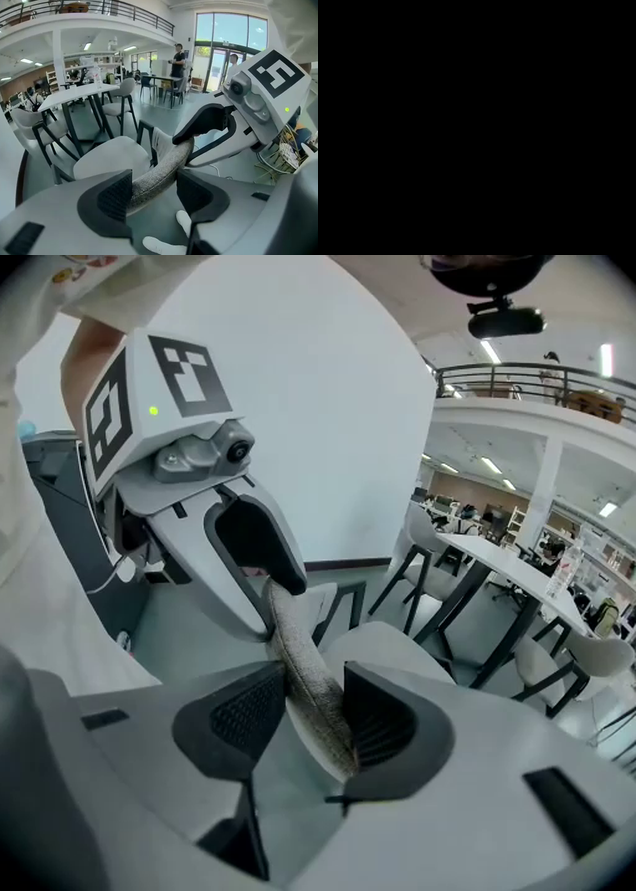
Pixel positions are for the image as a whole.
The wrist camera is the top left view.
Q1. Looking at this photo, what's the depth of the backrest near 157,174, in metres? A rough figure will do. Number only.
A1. 0.10

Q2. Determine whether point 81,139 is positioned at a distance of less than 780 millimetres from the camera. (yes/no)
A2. no

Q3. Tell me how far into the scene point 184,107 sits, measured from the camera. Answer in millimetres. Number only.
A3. 2474

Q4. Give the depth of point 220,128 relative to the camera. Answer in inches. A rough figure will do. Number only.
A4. 6

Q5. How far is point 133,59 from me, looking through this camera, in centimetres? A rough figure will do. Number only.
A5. 498

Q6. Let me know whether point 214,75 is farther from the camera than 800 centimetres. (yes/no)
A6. no

